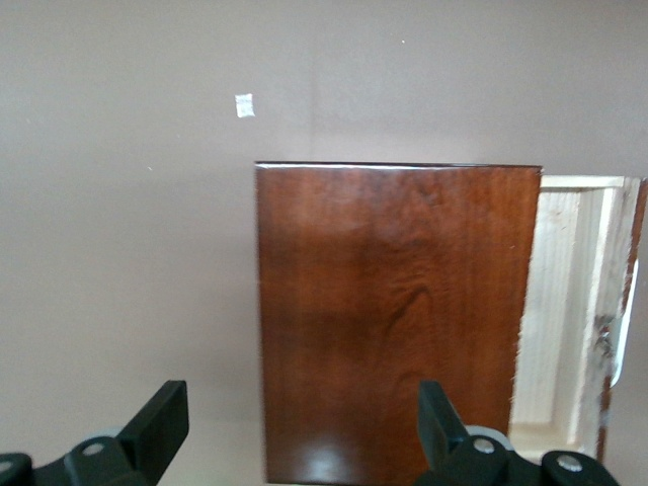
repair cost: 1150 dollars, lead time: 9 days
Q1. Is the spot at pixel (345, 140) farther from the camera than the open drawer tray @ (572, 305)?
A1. Yes

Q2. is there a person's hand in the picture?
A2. no, there isn't one.

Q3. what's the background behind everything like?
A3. it's a plain greyish-beige surface with a few small marks on it.

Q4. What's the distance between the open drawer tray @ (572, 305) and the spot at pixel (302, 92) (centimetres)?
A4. 43.1

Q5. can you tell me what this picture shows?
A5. a glossy reddish-brown wooden piece with a pale wood open compartment beside it, against a plain greyish surface, with two black gripper fingers at the bottom edge.

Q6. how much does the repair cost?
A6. the repair costs 1150 dollars.

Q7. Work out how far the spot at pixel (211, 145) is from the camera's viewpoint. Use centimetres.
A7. 55.7

